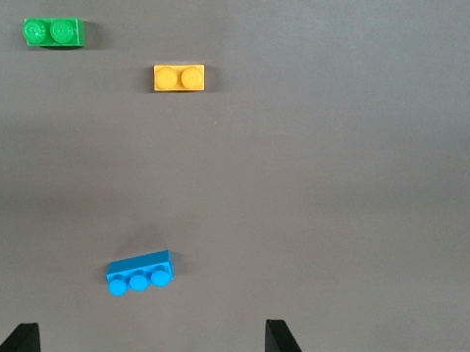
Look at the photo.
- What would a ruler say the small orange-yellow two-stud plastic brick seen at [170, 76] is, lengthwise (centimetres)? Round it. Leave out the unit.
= 6
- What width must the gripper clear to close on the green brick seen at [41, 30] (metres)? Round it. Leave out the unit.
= 0.03
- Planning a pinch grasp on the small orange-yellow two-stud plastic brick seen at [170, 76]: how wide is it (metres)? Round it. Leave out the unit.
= 0.03
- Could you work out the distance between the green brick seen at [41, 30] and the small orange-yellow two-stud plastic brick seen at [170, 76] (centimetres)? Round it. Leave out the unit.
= 16
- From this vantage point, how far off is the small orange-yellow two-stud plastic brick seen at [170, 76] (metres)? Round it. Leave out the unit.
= 0.46
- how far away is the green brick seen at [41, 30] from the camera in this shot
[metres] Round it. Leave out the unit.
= 0.44
